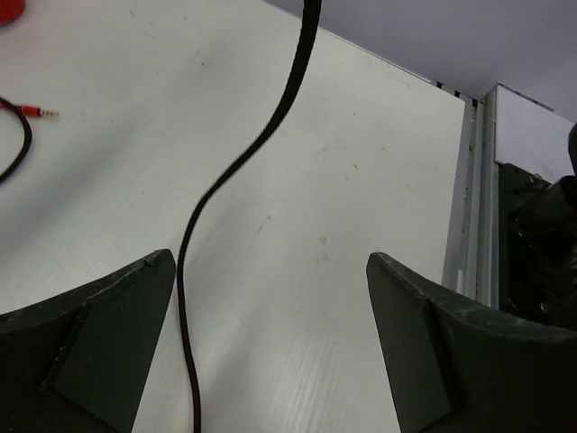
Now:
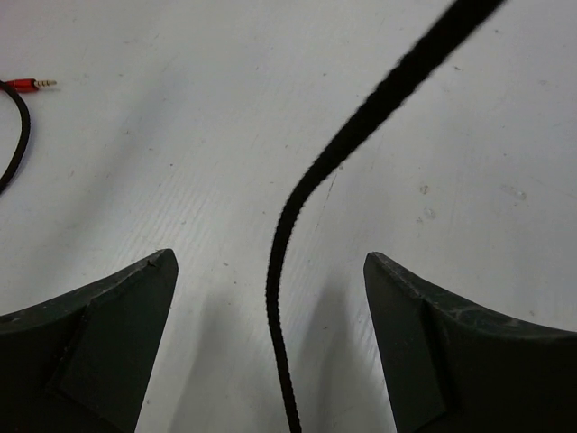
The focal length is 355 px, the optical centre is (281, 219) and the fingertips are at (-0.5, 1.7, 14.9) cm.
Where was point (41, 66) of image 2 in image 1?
[46, 100]
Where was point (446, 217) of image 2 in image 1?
[336, 262]
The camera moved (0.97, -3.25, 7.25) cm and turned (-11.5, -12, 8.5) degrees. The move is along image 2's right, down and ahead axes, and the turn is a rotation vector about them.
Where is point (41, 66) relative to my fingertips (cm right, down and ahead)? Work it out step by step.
In image 1: (46, 100)
Lens distortion: small
Corrected for the turn = (46, 100) rotated by (11.5, 12, -8.5) degrees = (109, 64)
Parallax in x = 109 − 41 = 68 px
Pixels from centre = 109 − 281 = -172 px
Depth = (focal length × move right − pixels from centre × move ahead) ÷ parallax = (355 × 0.97 − (-172) × 7.25) ÷ 68 = (344.35 − (-1247)) ÷ 68 = 1591.35 ÷ 68 = 23.4 cm
Right of the camera ≈ -16.1 cm
Down from the camera ≈ -10.3 cm
Offset = (right, down, depth) − fingertips = (-16.1, -10.3, 23.4) − (-0.5, 1.7, 14.9) = (-15.6, -12.0, 8.5) cm
Between the fingers? no
